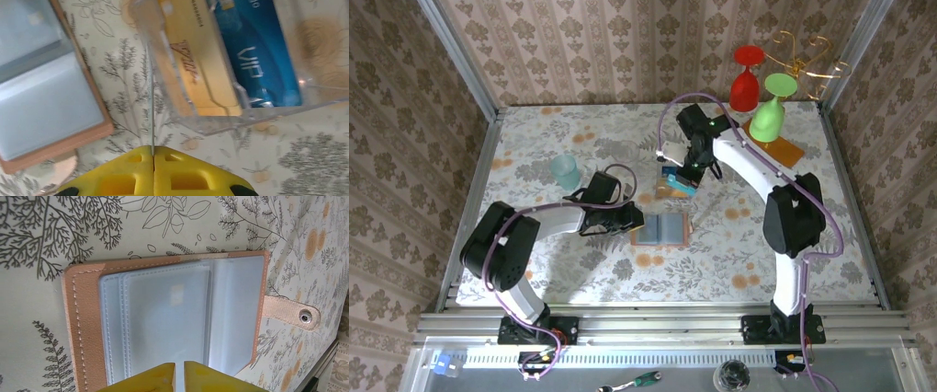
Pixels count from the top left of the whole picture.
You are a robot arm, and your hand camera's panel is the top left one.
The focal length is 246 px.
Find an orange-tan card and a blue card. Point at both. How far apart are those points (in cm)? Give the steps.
Orange-tan card: pixel (189, 49), depth: about 16.6 cm
Blue card: pixel (255, 40), depth: about 14.8 cm
Offset in the image plane: about 3.7 cm
Depth offset = 16.6 - 14.8 = 1.8 cm
Distance = sqrt(offset in the image plane^2 + depth offset^2) = sqrt(3.7^2 + 1.8^2) = 4.1 cm
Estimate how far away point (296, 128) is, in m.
0.206
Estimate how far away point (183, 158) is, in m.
0.078
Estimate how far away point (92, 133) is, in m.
0.203
